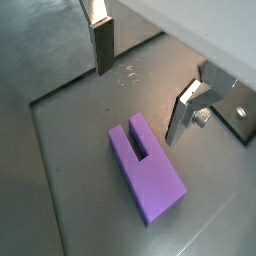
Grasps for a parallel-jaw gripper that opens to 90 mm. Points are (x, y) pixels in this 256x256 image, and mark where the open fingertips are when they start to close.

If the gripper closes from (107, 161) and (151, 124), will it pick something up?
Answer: Yes

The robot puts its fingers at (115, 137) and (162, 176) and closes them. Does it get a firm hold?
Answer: No

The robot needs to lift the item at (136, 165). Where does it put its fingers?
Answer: [[117, 184], [166, 149]]

